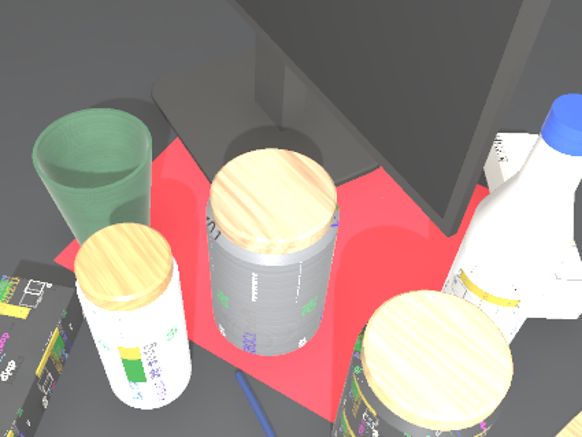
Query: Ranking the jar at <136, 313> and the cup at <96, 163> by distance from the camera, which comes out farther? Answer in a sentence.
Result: In this photo, of the jar at <136, 313> and the cup at <96, 163>, the more distant one is the cup.
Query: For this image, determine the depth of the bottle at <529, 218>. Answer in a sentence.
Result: Relative to the camera, the bottle at <529, 218> sits at a depth of 38.8 centimetres.
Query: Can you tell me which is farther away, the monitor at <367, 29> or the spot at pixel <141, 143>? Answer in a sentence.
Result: Between the spot at pixel <141, 143> and the monitor at <367, 29>, the one that lies farther from the camera is the spot at pixel <141, 143>.
